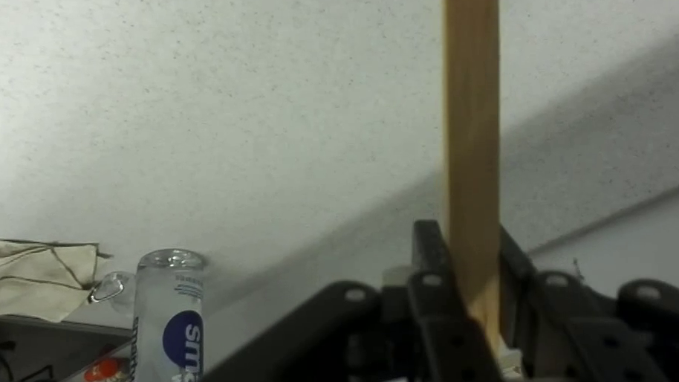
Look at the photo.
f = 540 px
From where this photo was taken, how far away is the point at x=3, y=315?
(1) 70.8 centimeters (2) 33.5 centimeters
(1) 70.8 centimeters
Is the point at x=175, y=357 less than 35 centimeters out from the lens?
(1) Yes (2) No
(2) No
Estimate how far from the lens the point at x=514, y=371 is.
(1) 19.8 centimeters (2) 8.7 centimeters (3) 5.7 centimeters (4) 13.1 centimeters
(4) 13.1 centimeters
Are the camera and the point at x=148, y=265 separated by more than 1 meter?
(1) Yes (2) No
(2) No
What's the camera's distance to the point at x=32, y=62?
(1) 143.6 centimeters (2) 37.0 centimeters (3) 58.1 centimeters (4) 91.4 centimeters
(2) 37.0 centimeters
